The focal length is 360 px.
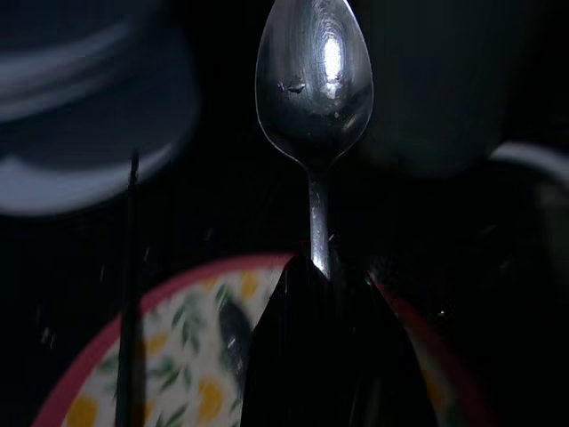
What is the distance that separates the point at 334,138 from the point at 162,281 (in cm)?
17.7

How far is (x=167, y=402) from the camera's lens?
0.642 ft

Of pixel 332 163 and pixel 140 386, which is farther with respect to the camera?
pixel 140 386

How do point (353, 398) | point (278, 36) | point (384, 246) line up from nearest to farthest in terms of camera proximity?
point (353, 398), point (278, 36), point (384, 246)

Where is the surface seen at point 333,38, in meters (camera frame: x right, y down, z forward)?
(0.015, -0.056, 0.116)

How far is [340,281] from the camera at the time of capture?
3.39 inches

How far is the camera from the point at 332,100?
0.386 ft

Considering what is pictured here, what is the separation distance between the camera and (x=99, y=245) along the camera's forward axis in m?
0.274

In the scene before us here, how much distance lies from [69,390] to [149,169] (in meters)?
0.176

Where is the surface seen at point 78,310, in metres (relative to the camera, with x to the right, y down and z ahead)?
(-0.141, 0.066, 0.239)

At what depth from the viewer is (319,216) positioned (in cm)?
11.2

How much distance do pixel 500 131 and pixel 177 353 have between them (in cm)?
26.5

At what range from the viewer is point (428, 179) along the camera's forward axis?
0.915 feet

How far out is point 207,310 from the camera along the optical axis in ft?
0.734

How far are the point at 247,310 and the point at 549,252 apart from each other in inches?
8.04

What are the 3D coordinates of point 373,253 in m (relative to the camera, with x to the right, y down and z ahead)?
(0.059, 0.029, 0.246)

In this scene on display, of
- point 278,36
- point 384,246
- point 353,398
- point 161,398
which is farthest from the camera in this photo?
point 384,246

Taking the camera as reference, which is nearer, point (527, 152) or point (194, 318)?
point (194, 318)

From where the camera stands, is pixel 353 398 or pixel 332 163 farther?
pixel 332 163

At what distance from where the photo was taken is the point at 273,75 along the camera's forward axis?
12.1 cm

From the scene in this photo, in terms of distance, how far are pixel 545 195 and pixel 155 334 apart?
29.2 centimetres

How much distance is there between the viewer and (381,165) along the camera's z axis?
0.949ft
